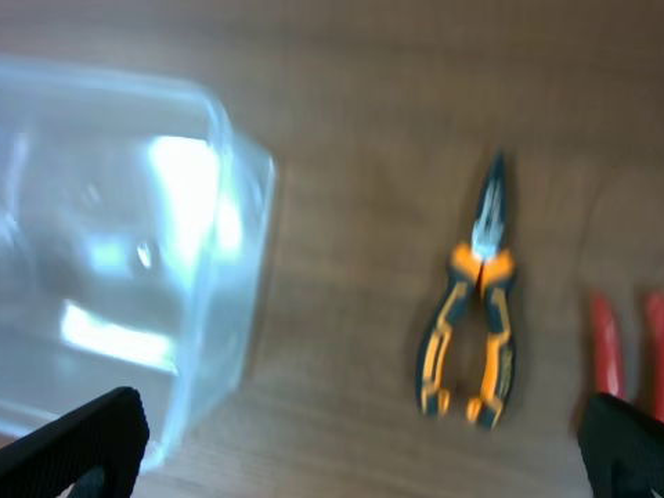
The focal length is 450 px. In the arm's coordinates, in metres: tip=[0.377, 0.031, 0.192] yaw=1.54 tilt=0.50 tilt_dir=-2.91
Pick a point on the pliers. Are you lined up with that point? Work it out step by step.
Pliers: at (483, 263)
Going straight down, the gripper lands at: (407, 315)
Gap right in the picture: about 0.049 m
Gap up in the picture: about 0.035 m
Picture right, in the arm's axes = (cos(yaw), sin(yaw)) = (cos(1.54), sin(1.54)) = (0.031, 1.000)
Picture up, in the arm's axes = (-sin(yaw), cos(yaw)) = (-1.000, 0.031)
Move = gap right * picture right + gap up * picture up = 0.049 * (0.031, 1.000) + 0.035 * (-1.000, 0.031) = (-0.033, 0.050) m
Target = tip + move = (0.377, 0.031) + (-0.033, 0.050) = (0.344, 0.081) m
Length of the move = sqrt((-0.033)^2 + 0.050^2) = 0.060 m
Lined up (within 0.02 m)? 0.060 >= 0.02, so no
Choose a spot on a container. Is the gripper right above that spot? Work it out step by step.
Container: at (98, 181)
Going straight down, the gripper lands at: (407, 315)
Gap right in the picture: about -0.238 m
Gap up in the picture: about 0.096 m
Picture right, in the arm's axes = (cos(yaw), sin(yaw)) = (cos(1.54), sin(1.54)) = (0.031, 1.000)
Picture up, in the arm's axes = (-sin(yaw), cos(yaw)) = (-1.000, 0.031)
Move = gap right * picture right + gap up * picture up = -0.238 * (0.031, 1.000) + 0.096 * (-1.000, 0.031) = (-0.103, -0.235) m
Target = tip + move = (0.377, 0.031) + (-0.103, -0.235) = (0.274, -0.204) m
Length of the move = sqrt((-0.103)^2 + (-0.235)^2) = 0.257 m
Lined up (within 0.02 m)? 0.257 >= 0.02, so no
